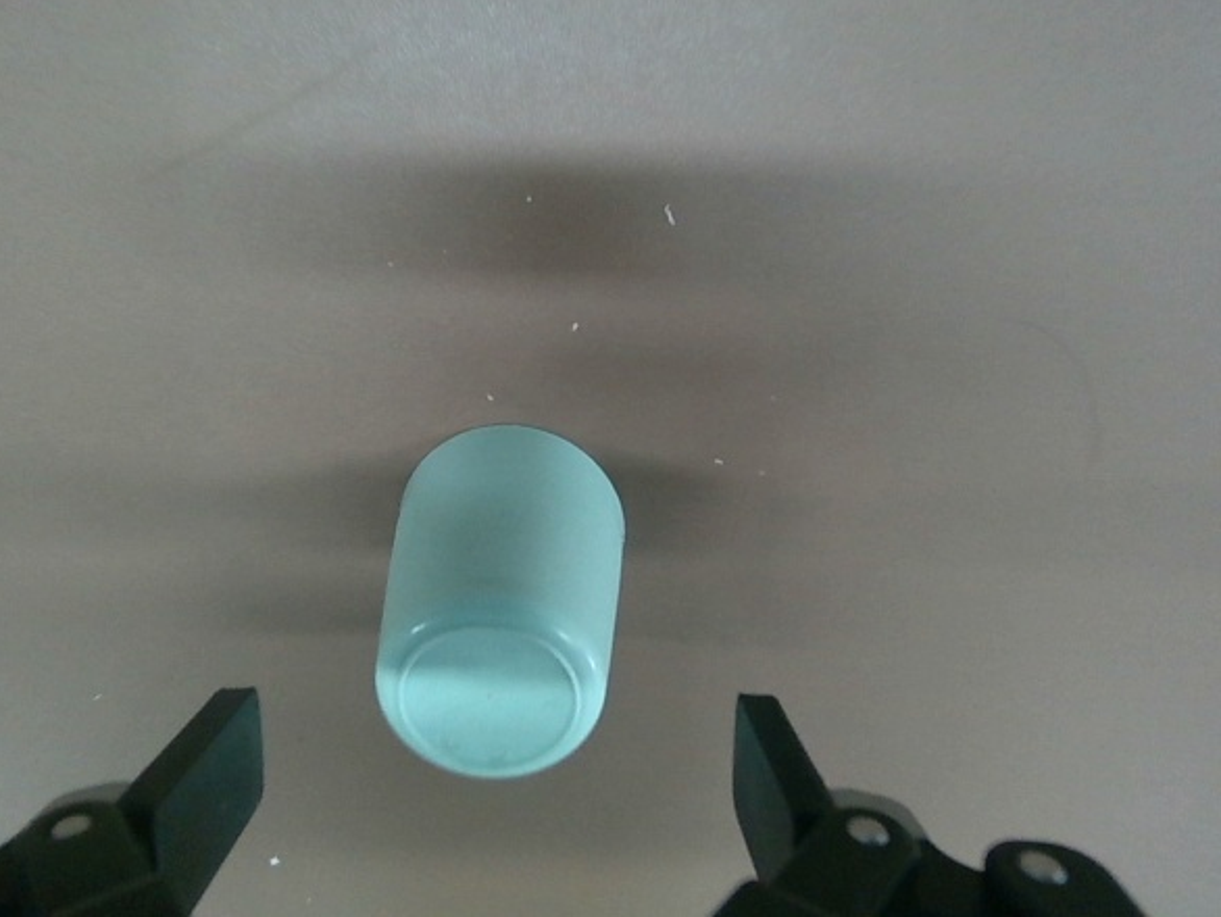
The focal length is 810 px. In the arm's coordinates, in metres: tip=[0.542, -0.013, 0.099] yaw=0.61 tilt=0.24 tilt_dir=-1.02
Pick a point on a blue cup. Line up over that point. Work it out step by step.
Blue cup: at (492, 678)
Where the gripper would land: (512, 650)
Error right in the image ≈ -0.005 m
Error up in the image ≈ -0.009 m
Image right, in the arm's axes = (cos(yaw), sin(yaw)) = (cos(0.61), sin(0.61)) = (0.820, 0.573)
Image up, in the arm's axes = (-sin(yaw), cos(yaw)) = (-0.573, 0.820)
Move = error right · image right + error up · image up = -0.005 · (0.820, 0.573) + (-0.009) · (-0.573, 0.820) = (0.001, -0.010) m
New position = tip + move = (0.542, -0.013) + (0.001, -0.010) = (0.543, -0.023) m
Distance to move = √(0.001² + (-0.010)²) = 0.010 m
Lined up to begin with (within 0.02 m)? 0.010 < 0.02, so yes
